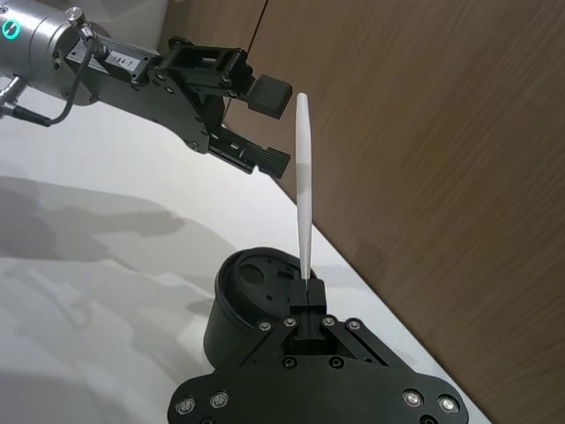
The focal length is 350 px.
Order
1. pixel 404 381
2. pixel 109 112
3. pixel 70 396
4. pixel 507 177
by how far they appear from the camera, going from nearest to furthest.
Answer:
pixel 404 381 < pixel 70 396 < pixel 507 177 < pixel 109 112

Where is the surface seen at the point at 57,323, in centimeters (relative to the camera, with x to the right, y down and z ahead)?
(-18.4, 9.1, 27.9)

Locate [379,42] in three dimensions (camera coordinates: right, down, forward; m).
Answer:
(0.125, -0.223, 0.455)

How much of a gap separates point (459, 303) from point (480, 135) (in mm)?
197

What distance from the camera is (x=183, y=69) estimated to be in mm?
186

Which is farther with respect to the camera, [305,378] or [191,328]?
[191,328]

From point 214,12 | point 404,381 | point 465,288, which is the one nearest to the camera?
point 404,381

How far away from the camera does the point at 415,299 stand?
453mm

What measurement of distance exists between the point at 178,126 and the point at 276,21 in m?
0.441

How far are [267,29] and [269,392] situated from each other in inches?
24.66

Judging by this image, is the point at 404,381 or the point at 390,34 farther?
the point at 390,34

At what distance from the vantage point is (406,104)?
0.436 metres

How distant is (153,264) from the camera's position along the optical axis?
36.7 centimetres

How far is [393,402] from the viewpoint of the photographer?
10.0 cm

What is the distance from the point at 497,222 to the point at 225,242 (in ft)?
1.035

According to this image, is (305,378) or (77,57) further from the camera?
(77,57)

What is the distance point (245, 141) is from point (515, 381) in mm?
389

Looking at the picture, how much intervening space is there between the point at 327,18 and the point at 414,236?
0.341 metres

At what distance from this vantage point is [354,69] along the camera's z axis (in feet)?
1.595

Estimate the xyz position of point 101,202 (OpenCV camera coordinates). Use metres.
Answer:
(-0.215, -0.011, 0.404)

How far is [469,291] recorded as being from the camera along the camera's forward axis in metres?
0.403

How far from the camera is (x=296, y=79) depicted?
22.33 inches

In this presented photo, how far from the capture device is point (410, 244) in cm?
45.0
